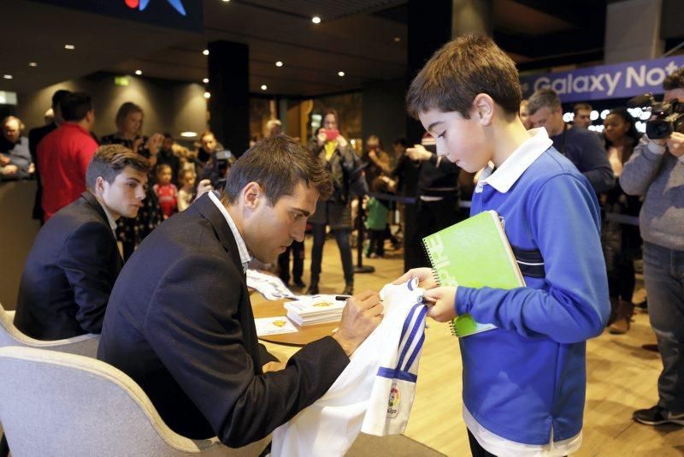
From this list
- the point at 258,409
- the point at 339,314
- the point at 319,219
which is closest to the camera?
the point at 258,409

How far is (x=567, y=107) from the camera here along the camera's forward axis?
5.97m

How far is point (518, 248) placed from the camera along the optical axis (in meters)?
1.05

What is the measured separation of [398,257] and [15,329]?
19.1 ft

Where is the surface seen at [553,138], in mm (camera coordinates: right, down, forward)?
(1465, -624, 3332)

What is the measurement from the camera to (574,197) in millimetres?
973

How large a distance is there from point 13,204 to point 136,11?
6.43 feet

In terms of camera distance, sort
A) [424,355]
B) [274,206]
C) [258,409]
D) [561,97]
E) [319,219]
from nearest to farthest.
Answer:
[258,409], [274,206], [424,355], [319,219], [561,97]

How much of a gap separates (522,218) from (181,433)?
0.93m

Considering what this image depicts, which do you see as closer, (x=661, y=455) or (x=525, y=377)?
(x=525, y=377)

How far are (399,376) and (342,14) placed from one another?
6335 millimetres

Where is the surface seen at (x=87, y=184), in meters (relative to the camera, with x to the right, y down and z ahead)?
(-1.25, -0.22, 2.36)

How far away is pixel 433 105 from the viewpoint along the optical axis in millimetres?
1110

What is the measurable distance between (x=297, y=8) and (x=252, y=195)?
5.92 meters

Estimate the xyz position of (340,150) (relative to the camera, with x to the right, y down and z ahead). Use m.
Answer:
(-0.01, -0.78, 4.80)

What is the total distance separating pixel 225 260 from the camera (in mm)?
1042

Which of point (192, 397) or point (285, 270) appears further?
point (285, 270)

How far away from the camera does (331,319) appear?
6.39 ft

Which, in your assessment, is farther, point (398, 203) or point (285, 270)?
point (398, 203)

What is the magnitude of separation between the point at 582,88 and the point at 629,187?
3.55 m

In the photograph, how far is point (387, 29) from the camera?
7.89m

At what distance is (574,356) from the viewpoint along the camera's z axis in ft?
3.57

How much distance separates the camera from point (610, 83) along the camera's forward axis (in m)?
5.23
